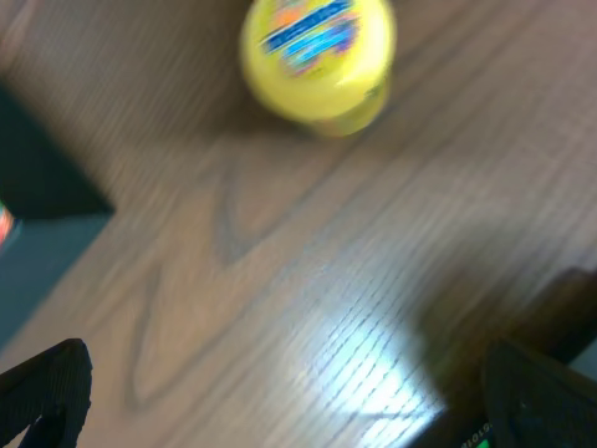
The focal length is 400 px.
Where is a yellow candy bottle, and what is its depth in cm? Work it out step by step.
Pixel: (317, 42)
Edges: (243, 68), (389, 68)
Size in pixels = 389 − 243 = 146 px
Physical size ≈ 5.7 cm
Depth = focal length × physical size ÷ size in pixels = 400 × 5.7 ÷ 146 = 15.6 cm
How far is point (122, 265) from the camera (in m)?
0.282
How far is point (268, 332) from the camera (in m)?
0.259
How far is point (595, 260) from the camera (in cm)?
21.0
